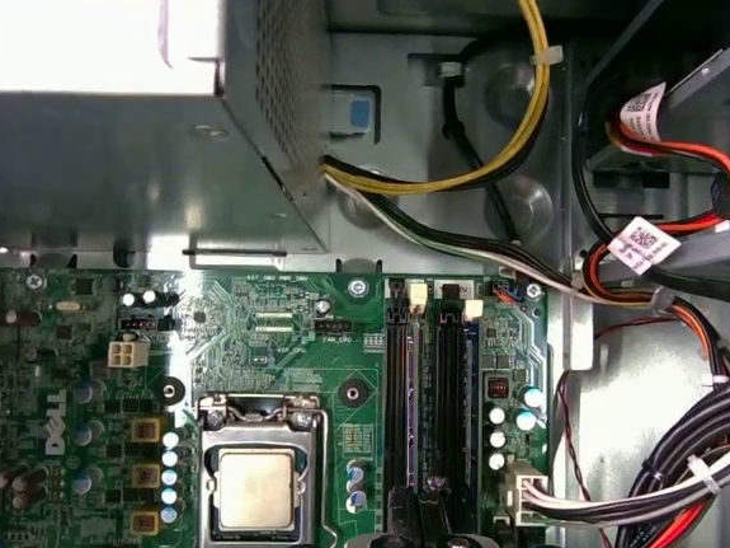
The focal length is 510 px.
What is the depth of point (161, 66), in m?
0.067
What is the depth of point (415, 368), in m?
0.202
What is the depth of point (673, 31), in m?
0.152
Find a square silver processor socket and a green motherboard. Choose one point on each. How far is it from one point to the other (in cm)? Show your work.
Square silver processor socket: at (255, 499), depth ≈ 19.9 cm
Green motherboard: at (188, 425), depth ≈ 20.3 cm
Gap in the image plane ≈ 4.0 cm
Depth gap = 20.3 − 19.9 = 0.4 cm
Straight-line distance = √(gap in the image plane² + depth gap²) = √(4.0² + 0.4²) = 4.0 cm
